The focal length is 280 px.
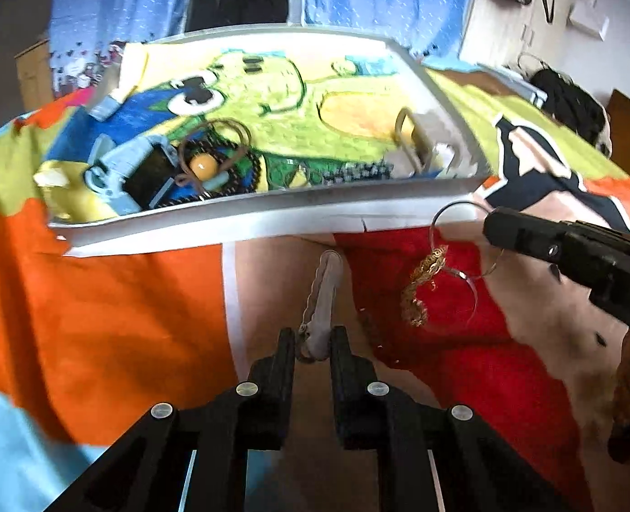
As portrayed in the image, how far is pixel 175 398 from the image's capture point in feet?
0.327

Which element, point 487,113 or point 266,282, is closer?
point 266,282

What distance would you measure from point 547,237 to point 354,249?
0.126m

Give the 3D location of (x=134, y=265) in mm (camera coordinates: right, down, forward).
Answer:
(-115, 6, 150)

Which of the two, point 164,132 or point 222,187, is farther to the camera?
point 164,132

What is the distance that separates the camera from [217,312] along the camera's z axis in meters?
0.154

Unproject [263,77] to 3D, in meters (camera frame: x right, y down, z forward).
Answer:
(-0.052, -0.186, 0.243)

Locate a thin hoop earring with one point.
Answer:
[462, 240]

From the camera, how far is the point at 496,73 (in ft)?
2.564

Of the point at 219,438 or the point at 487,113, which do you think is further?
the point at 487,113

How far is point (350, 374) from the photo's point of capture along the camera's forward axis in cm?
8.5

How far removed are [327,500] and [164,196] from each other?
19.6cm

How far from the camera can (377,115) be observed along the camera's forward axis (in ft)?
0.788

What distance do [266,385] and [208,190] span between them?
0.131m

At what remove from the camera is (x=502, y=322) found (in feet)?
0.582

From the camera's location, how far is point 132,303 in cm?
13.3

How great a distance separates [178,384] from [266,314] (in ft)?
0.220

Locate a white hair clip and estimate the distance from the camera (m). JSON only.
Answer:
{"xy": [324, 296], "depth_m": 0.133}

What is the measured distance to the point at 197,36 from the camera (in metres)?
0.228
